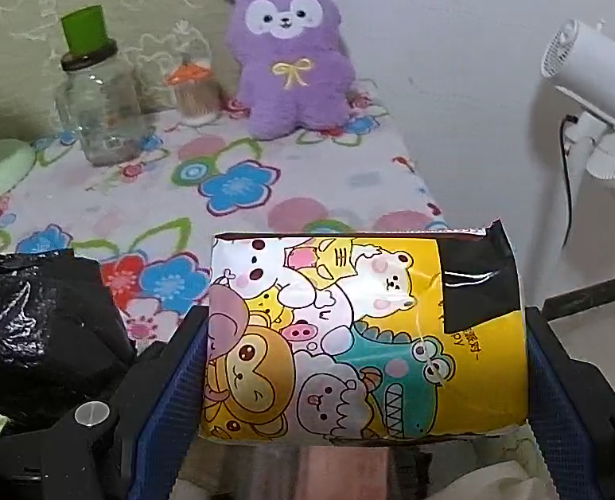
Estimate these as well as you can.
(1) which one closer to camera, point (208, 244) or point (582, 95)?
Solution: Closer: point (208, 244)
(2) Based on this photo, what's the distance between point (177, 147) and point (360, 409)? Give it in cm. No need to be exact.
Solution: About 52 cm.
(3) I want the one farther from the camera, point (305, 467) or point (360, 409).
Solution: Point (305, 467), by depth.
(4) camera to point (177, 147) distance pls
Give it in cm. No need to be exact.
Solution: Roughly 57 cm.
